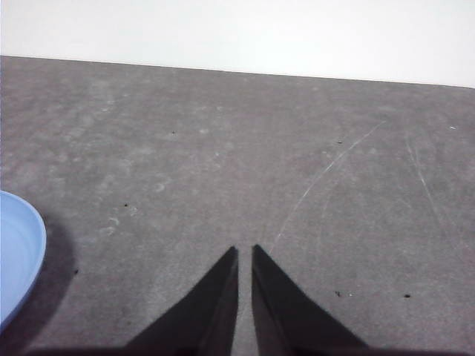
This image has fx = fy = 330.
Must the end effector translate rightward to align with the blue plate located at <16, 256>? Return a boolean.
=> false
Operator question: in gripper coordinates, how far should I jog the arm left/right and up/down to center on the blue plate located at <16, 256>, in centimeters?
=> left 17.0, down 7.4
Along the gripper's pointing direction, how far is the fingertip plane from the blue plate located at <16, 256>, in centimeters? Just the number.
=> 10.9
